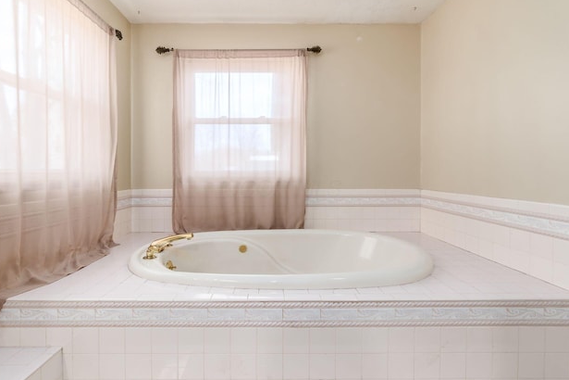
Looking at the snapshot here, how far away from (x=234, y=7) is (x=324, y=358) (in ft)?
8.03

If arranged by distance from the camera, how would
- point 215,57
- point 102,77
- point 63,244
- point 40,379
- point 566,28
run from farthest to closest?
point 215,57 → point 102,77 → point 63,244 → point 566,28 → point 40,379

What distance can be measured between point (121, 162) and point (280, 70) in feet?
4.95

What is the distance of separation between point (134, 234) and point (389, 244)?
81.1 inches

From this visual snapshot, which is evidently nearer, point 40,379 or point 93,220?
point 40,379

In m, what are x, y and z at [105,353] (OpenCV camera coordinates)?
(-0.72, 0.66, 1.27)

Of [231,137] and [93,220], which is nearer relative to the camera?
[93,220]

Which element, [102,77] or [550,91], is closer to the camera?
[550,91]

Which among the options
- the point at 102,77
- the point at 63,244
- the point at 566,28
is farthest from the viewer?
the point at 102,77

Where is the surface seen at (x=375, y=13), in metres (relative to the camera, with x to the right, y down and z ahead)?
(0.73, -1.42, 2.54)

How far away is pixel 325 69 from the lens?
8.90ft

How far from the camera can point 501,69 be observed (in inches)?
70.6

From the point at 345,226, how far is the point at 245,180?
961 mm

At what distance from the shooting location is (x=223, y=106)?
2610 millimetres

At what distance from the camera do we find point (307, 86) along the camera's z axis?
2663mm

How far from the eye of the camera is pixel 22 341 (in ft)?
4.12

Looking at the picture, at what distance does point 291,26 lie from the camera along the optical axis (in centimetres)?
268

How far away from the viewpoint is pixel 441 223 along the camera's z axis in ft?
8.13

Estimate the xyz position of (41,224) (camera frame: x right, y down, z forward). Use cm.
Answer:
(-121, 17, 156)

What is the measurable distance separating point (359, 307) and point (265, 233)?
3.93 feet

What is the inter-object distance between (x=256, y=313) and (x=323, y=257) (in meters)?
1.16

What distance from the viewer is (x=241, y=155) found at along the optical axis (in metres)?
2.62

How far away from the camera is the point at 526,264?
5.42 feet
